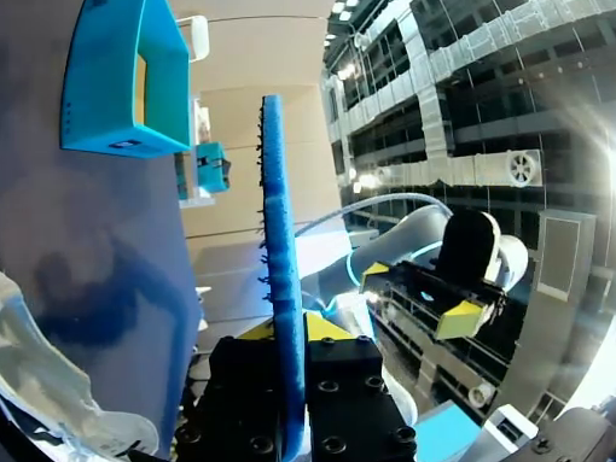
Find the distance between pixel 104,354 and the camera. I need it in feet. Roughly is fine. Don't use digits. one foot
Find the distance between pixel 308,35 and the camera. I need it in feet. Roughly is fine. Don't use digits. six feet
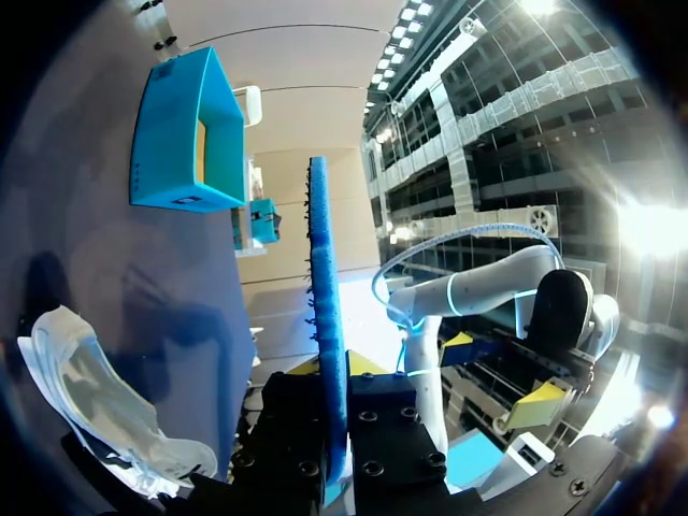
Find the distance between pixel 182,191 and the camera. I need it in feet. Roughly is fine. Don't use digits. one foot
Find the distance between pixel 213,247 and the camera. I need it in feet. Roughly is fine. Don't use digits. two feet
